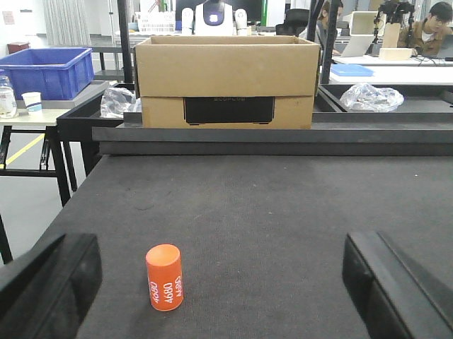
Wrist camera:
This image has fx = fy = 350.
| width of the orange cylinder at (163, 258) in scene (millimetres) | 45 |
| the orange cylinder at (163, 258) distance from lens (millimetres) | 463 |
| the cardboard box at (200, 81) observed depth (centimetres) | 90.3 |
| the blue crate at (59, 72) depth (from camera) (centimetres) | 148.9 |
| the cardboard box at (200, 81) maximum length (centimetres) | 46.1 |
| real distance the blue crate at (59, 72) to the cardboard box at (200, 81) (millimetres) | 877 |
